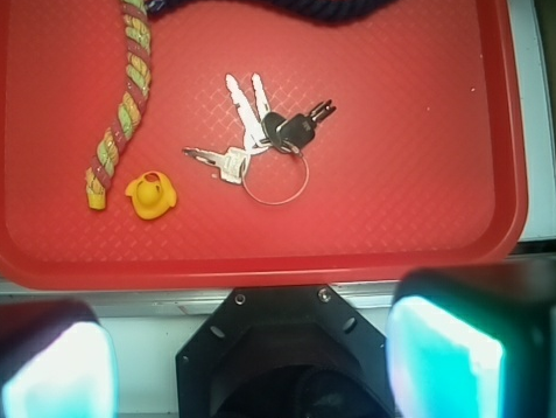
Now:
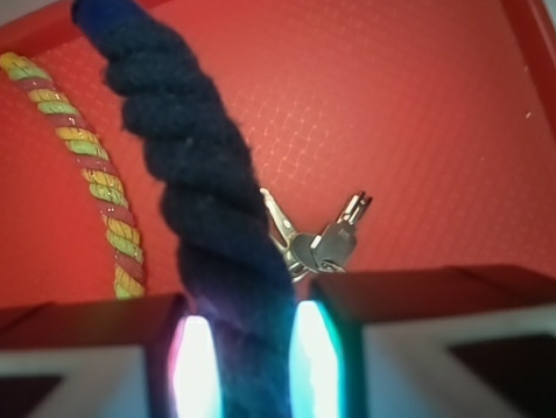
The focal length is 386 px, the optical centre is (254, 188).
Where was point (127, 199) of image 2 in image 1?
[151, 48]
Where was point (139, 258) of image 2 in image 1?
[145, 93]
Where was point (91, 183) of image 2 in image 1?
[128, 26]
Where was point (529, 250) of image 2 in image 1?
[446, 191]
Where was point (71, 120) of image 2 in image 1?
out of view
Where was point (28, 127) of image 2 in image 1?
out of view
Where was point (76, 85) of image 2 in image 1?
out of view
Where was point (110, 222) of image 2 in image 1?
[132, 58]
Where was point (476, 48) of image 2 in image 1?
[447, 29]
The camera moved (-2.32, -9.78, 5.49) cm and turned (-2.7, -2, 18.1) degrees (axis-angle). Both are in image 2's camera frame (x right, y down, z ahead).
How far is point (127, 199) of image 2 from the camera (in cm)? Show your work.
Same point in image 1: (151, 48)
Lens distortion: small
Corrected for the turn = (151, 48) rotated by (2.7, 2, -18.1) degrees = (122, 66)
Disparity in y = 66 − 199 = -133 px
Pixels from centre = 66 − 188 = -122 px
Depth = (focal length × move down − pixels from centre × move ahead) ÷ disparity = (386 × (-9.78) − (-122) × 5.49) ÷ (-133) = (-3775.08 − (-669.78)) ÷ (-133) = -3105.3 ÷ (-133) = 23.3 cm
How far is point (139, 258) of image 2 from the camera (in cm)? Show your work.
Same point in image 1: (145, 93)
Lens distortion: small
Corrected for the turn = (145, 93) rotated by (2.7, 2, -18.1) degrees = (131, 112)
Disparity in y = 112 − 258 = -146 px
Pixels from centre = 112 − 188 = -76 px
Depth = (focal length × move down − pixels from centre × move ahead) ÷ disparity = (386 × (-9.78) − (-76) × 5.49) ÷ (-146) = (-3775.08 − (-417.24)) ÷ (-146) = -3357.84 ÷ (-146) = 23.0 cm
